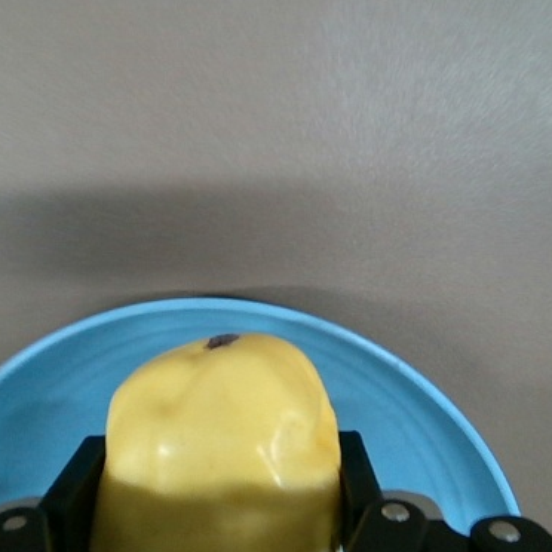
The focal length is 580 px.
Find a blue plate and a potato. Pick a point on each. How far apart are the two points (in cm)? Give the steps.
Blue plate: at (420, 405), depth: about 17.4 cm
Potato: at (215, 465), depth: about 12.6 cm
Offset in the image plane: about 5.8 cm
Depth offset = 17.4 - 12.6 = 4.8 cm
Total distance = sqrt(offset in the image plane^2 + depth offset^2) = sqrt(5.8^2 + 4.8^2) = 7.5 cm
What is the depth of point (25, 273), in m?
0.19
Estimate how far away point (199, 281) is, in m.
0.19
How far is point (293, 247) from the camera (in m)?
0.19
